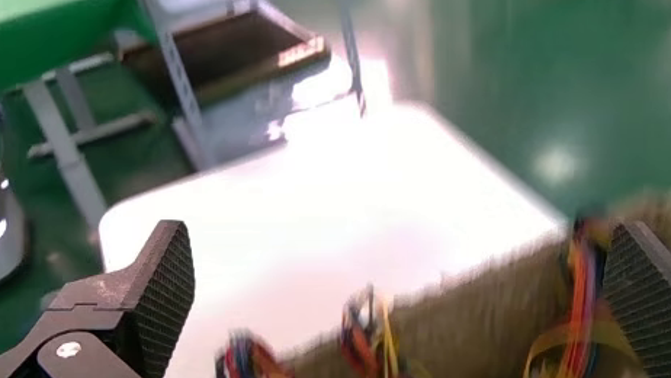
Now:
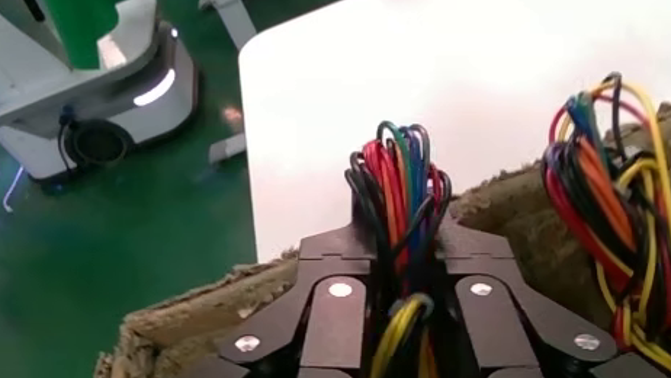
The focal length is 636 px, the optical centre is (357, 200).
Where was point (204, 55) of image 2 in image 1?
[35, 205]
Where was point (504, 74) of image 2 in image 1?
[322, 248]
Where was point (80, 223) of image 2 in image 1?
out of view
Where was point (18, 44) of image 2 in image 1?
out of view
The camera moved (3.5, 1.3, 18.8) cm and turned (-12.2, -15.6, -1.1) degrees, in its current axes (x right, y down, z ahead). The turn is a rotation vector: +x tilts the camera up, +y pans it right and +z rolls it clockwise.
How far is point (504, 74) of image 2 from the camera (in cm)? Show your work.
Match in image 1: (322, 248)
Lens distortion: small
With the camera's turn undone = (322, 248) rotated by (12.2, 15.6, 1.1) degrees = (499, 112)
Disparity in y = 112 - 74 = 38 px
Pixels from centre = 112 - 200 = -88 px
Depth = (focal length * move down - pixels from centre * move ahead) / disparity = (636 * 1.3 - (-88) * 18.8) / 38 = (826.8 - (-1654.4)) / 38 = 2481.2 / 38 = 65.3 cm
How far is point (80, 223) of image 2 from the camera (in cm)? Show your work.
Match in image 1: out of view, so can't triangulate
Estimated depth: about 196.9 cm
